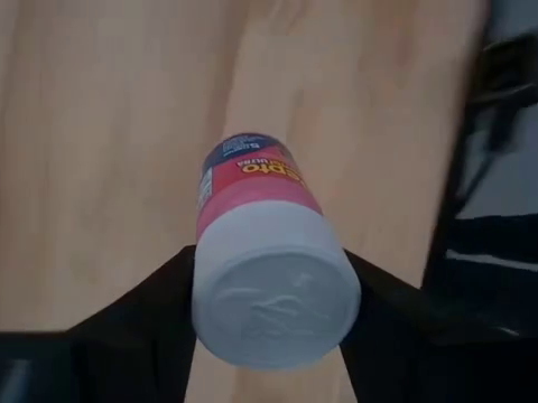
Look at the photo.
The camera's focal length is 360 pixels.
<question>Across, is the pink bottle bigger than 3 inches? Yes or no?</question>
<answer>no</answer>
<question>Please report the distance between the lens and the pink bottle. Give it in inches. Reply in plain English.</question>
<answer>The camera sees the pink bottle at a depth of 3.1 inches.</answer>
